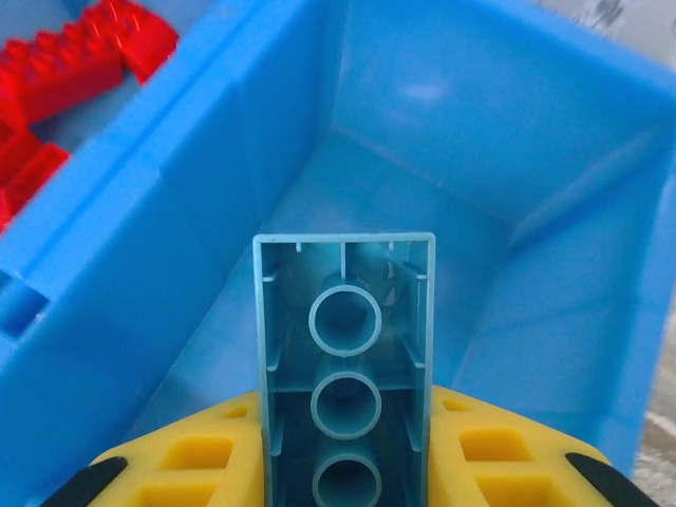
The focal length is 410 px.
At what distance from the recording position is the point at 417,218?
235 millimetres

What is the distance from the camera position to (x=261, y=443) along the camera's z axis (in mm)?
68

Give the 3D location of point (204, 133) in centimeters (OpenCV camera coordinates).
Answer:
(-4.0, -3.5, 12.1)

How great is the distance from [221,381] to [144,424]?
0.125 ft

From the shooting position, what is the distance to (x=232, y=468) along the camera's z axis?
0.197ft

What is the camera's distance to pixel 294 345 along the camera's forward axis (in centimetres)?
8.5

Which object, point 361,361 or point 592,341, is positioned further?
point 592,341

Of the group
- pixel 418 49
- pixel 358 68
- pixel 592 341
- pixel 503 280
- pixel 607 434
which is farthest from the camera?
pixel 503 280

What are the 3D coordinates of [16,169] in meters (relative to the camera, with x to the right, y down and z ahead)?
(-0.159, -0.042, 0.201)

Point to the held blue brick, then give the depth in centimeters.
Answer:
(343, 359), 8.0 centimeters

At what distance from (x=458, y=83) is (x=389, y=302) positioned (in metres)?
0.13

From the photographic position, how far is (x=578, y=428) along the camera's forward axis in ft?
0.36

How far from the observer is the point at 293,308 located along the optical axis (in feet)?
0.28

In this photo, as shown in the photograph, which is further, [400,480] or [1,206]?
[1,206]

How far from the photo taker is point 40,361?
101 mm

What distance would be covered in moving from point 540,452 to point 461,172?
0.18 meters

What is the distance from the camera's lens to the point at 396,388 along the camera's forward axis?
0.253ft

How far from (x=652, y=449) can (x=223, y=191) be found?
249mm
